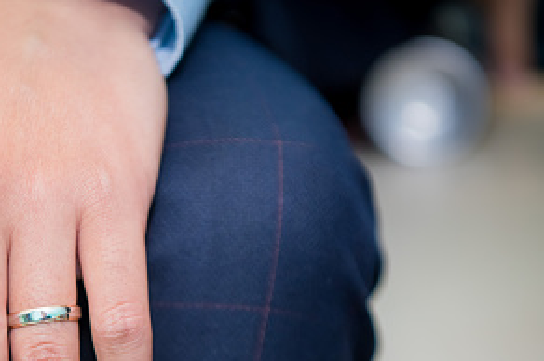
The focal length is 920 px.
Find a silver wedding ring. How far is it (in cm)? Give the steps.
Pixel: (43, 315)
Edges: (8, 320), (81, 311)
Apparent size = sqrt((81 - 8)^2 + (320 - 311)^2) = 74 px
True size: about 2.1 cm
Distance = focal length * true size / apparent size = 920 * 2.1 / 74 = 26.1 cm
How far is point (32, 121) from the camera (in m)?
0.27
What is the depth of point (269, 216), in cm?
28.5
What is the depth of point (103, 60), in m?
0.29
